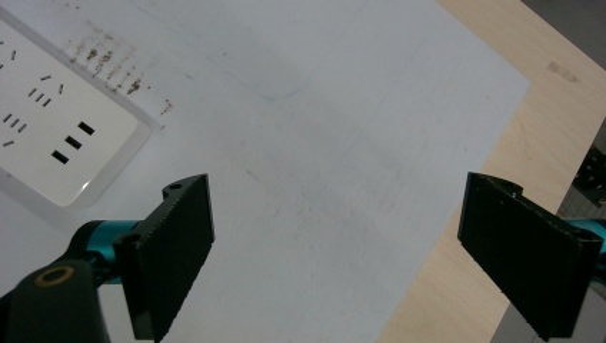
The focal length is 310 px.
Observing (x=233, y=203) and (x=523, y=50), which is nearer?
(x=233, y=203)

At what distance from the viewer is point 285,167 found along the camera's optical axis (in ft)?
0.936

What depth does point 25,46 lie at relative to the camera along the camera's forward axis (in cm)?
23.6

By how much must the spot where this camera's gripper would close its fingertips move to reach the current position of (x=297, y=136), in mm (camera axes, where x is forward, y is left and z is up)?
(178, 13, 39)

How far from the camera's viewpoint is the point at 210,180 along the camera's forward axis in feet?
0.900

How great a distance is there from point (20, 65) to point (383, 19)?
1.044 feet

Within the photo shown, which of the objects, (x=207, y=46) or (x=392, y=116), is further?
(x=392, y=116)

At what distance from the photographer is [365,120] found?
30.3 cm

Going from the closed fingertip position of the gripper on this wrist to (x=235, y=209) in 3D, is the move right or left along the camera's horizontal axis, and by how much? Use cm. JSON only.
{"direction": "left", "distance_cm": 6.8}

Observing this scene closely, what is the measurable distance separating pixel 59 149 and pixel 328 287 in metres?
0.244

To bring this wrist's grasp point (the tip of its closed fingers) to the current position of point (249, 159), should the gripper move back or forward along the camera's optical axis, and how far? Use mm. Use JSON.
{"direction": "forward", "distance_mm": 169}

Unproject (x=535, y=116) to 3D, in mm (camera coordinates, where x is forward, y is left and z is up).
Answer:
(350, -264, 62)

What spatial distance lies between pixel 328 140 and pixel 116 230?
0.767 feet

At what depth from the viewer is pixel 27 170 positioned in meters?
0.227

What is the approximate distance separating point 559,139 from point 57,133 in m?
0.493

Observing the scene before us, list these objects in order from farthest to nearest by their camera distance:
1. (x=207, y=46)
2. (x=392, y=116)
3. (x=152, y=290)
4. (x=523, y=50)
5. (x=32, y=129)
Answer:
(x=523, y=50) > (x=392, y=116) > (x=207, y=46) > (x=32, y=129) > (x=152, y=290)

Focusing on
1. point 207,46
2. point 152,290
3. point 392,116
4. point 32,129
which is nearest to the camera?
point 152,290

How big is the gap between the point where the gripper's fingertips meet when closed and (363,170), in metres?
0.191

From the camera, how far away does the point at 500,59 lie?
1.102 ft

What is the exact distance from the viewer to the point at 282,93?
0.960 feet

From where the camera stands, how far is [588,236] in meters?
0.063

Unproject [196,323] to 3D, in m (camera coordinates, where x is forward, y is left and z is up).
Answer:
(0.260, 0.089, -0.129)

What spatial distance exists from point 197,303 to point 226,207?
0.084 metres

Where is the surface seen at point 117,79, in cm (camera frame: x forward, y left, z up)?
(27.1, 16.2, 8.1)

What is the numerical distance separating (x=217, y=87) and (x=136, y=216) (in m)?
0.133

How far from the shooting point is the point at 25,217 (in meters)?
0.249
